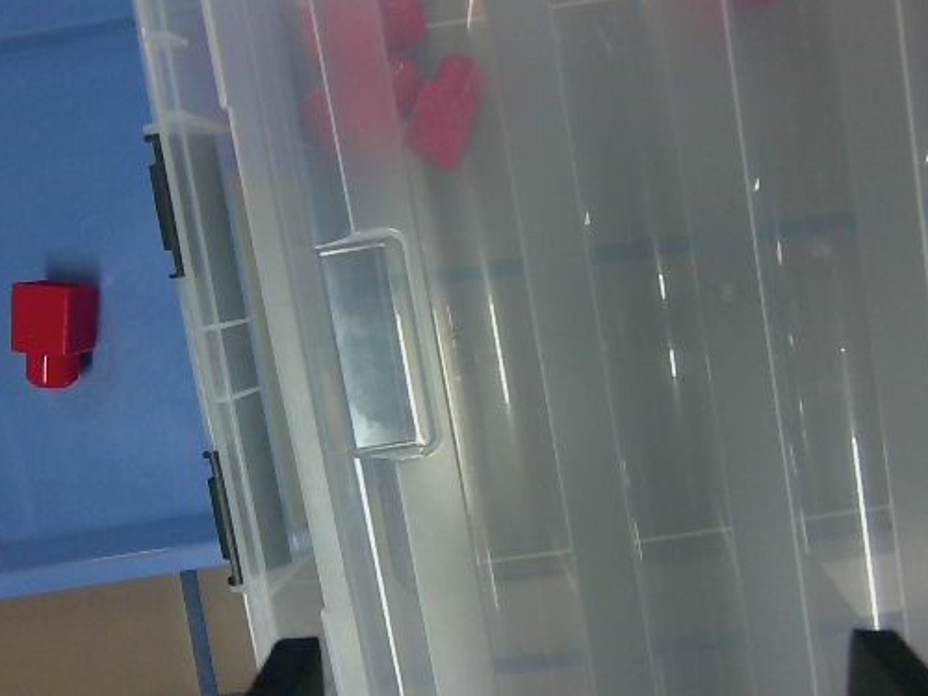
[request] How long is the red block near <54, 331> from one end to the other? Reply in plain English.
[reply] Best guess, 5.9 centimeters.
